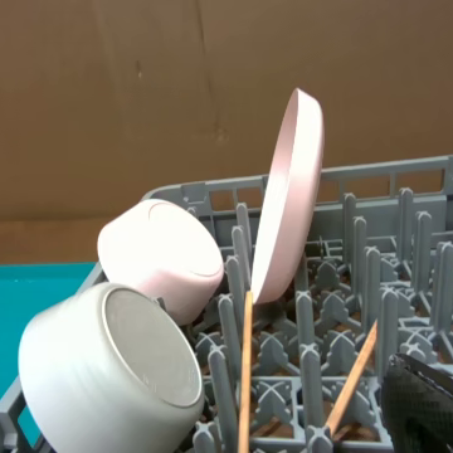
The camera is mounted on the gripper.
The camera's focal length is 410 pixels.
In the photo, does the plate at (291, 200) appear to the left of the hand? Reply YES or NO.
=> NO
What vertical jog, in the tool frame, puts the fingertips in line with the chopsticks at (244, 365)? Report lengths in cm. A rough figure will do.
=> down by 13 cm
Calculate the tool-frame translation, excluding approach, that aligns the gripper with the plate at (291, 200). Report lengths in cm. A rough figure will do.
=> right by 7 cm, down by 3 cm
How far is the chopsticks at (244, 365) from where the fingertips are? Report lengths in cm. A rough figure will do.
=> 20 cm
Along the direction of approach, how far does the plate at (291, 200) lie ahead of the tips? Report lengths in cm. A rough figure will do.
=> 18 cm
